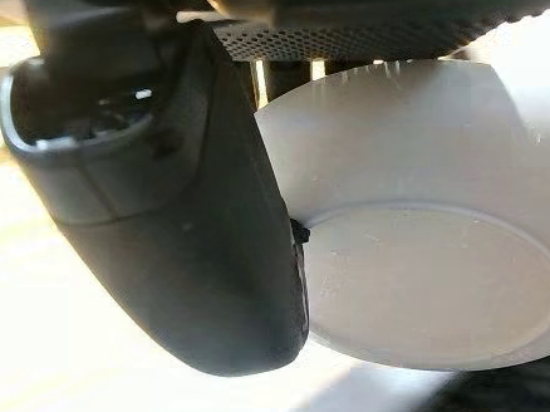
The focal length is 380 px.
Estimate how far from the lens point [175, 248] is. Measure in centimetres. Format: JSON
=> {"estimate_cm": 6.4}
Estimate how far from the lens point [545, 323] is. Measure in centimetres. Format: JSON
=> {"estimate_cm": 11.2}
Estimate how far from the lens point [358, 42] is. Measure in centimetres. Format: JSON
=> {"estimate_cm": 7.2}
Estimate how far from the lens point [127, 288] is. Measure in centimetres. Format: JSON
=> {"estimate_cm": 7.3}
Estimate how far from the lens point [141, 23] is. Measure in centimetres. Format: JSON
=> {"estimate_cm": 4.7}
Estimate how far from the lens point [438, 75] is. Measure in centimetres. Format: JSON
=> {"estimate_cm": 7.8}
